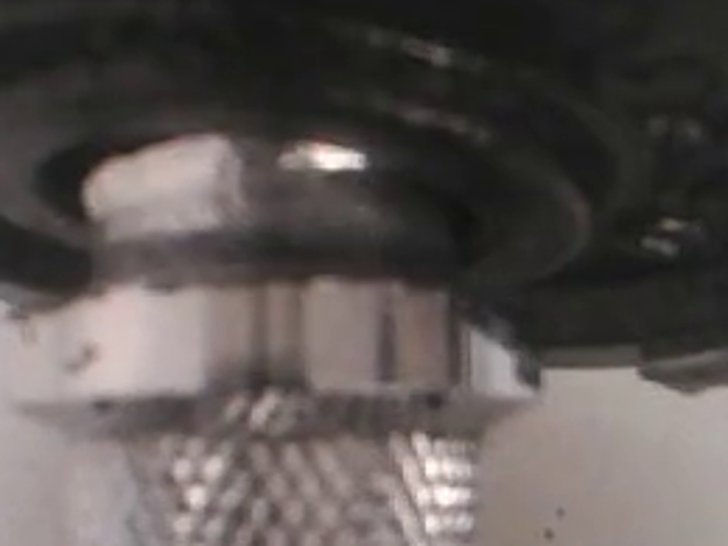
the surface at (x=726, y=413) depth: 13.4 centimetres
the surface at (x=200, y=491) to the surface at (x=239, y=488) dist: 0.2 centimetres
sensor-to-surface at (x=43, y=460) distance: 13.0 centimetres
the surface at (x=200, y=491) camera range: 7.7 centimetres
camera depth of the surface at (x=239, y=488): 7.7 centimetres
